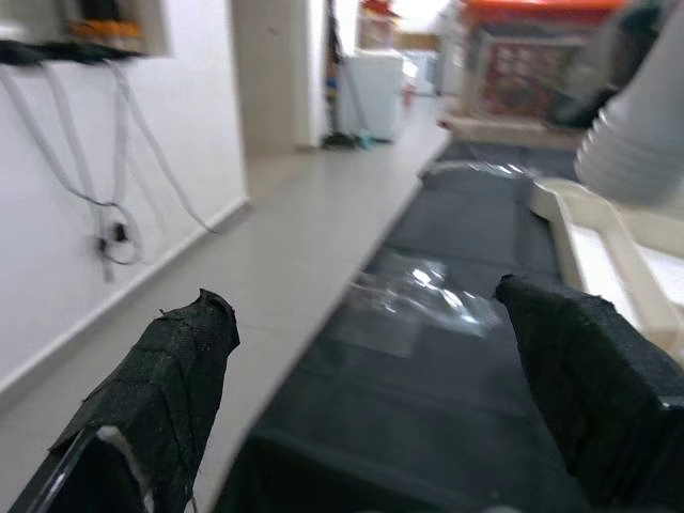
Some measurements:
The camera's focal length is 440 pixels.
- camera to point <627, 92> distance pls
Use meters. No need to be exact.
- About 0.18 m
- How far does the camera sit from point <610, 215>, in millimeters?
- About 461 mm
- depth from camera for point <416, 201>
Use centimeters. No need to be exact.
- About 56 cm
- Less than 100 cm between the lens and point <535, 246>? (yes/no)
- Yes
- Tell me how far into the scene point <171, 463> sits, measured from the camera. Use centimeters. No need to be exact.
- About 7 cm
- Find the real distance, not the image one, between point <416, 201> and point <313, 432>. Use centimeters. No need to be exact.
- About 38 cm
